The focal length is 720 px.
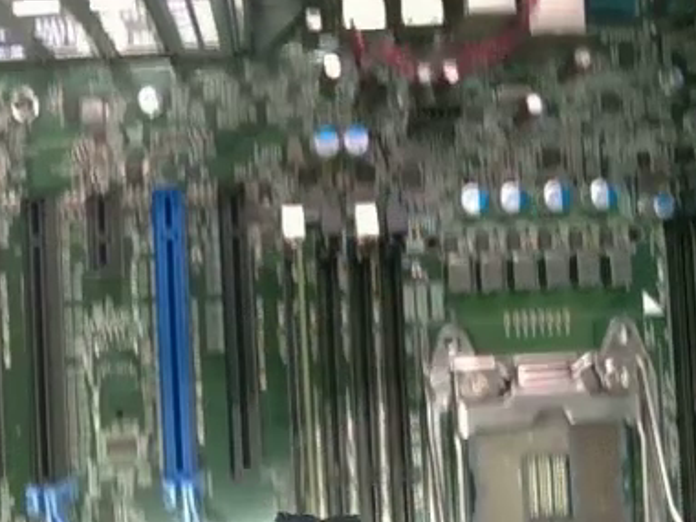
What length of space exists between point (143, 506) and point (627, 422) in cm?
15.6

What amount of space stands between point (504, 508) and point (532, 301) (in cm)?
6.6

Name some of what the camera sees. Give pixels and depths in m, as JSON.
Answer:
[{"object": "silver-framed processor socket", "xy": [548, 466], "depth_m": 0.233}]

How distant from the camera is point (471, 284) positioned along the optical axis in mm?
234

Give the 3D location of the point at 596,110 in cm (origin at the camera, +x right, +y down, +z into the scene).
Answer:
(8.1, -4.9, 24.3)

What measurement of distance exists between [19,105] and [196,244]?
0.07 m

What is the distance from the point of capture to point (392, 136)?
23.6 centimetres

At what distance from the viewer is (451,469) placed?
0.23m

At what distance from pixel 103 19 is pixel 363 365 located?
128 millimetres

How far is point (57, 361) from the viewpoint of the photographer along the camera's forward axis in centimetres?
22.0

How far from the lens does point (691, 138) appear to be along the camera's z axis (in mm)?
247

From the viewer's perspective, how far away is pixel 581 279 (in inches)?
9.23

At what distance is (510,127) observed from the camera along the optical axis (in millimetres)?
240

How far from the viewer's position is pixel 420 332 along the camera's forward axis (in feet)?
0.76

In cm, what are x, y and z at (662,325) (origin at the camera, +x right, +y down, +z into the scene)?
(10.1, 2.1, 24.2)
